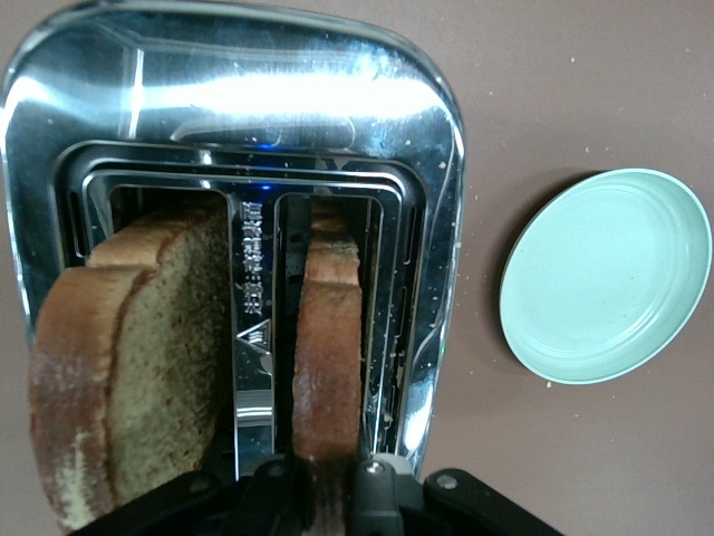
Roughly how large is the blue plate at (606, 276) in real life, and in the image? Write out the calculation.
True span ≈ 19.8 cm
Edge pixels: (520, 360), (689, 191)
Span in pixels = sqrt((689 - 520)^2 + (360 - 191)^2) = 239 px
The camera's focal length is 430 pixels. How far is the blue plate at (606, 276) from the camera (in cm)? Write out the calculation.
Distance = focal length * true span / span in pixels = 430 * 19.8 / 239 = 35.6 cm
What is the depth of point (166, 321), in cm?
14.0
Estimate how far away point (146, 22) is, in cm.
12.2
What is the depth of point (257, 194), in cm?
14.1
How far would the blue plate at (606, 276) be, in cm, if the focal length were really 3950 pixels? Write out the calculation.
Distance = focal length * true span / span in pixels = 3950 * 19.8 / 239 = 327.2 cm
